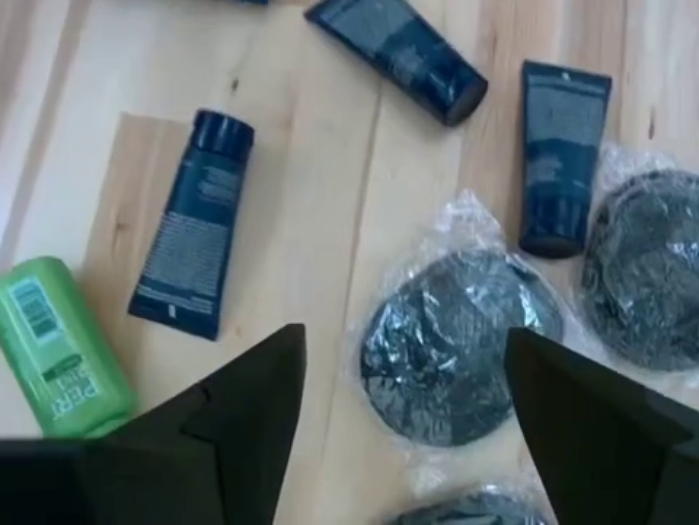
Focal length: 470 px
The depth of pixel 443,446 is 0.21 m.
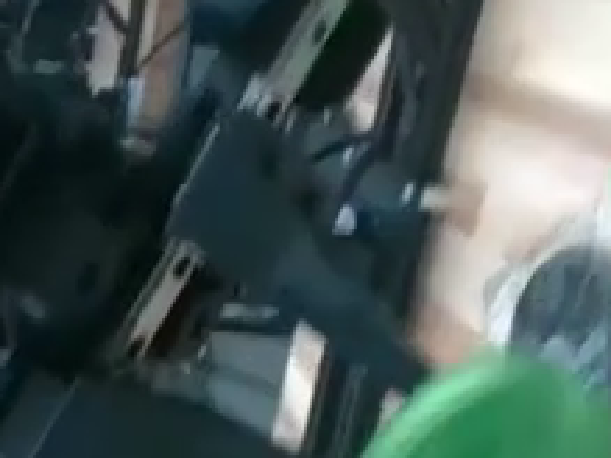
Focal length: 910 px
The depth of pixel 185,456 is 0.17 m.
